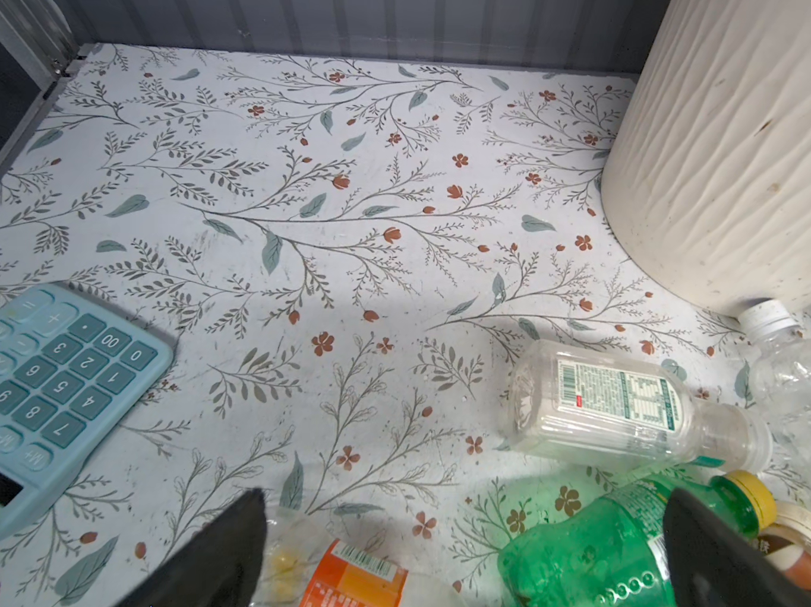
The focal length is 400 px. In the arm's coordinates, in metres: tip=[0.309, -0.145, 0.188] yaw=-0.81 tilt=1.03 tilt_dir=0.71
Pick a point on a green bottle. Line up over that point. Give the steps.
Green bottle: pixel (583, 571)
Spot straight below the gripper: (435, 543)
Offset right in the image ≈ 0.070 m
Offset up in the image ≈ -0.013 m
Image right, in the arm's axes = (cos(yaw), sin(yaw)) = (cos(-0.81), sin(-0.81)) = (0.689, -0.724)
Image up, in the arm's axes = (-sin(yaw), cos(yaw)) = (0.724, 0.689)
Move = offset right × image right + offset up × image up = 0.070 × (0.689, -0.724) + (-0.013) × (0.724, 0.689) = (0.039, -0.060) m
Goal = tip + move = (0.309, -0.145) + (0.039, -0.060) = (0.348, -0.205) m
Distance to move = √(0.039² + (-0.060)²) = 0.072 m
Already lined up (within 0.02 m)? 0.072 ≥ 0.02, so no
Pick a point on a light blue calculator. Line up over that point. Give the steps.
Light blue calculator: pixel (5, 412)
Spot straight below the gripper: (435, 543)
Offset right in the image ≈ -0.253 m
Offset up in the image ≈ 0.062 m
Image right, in the arm's axes = (cos(yaw), sin(yaw)) = (cos(-0.81), sin(-0.81)) = (0.689, -0.724)
Image up, in the arm's axes = (-sin(yaw), cos(yaw)) = (0.724, 0.689)
Move = offset right × image right + offset up × image up = -0.253 × (0.689, -0.724) + 0.062 × (0.724, 0.689) = (-0.129, 0.226) m
Goal = tip + move = (0.309, -0.145) + (-0.129, 0.226) = (0.180, 0.081) m
Distance to move = √((-0.129)² + 0.226²) = 0.260 m
Already lined up (within 0.02 m)? 0.260 ≥ 0.02, so no
